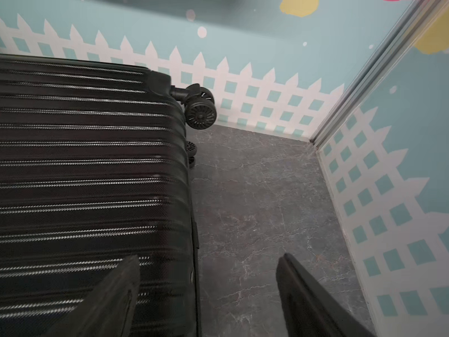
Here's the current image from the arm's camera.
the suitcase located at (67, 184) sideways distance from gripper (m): left 0.121
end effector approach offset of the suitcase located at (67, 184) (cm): 7.2
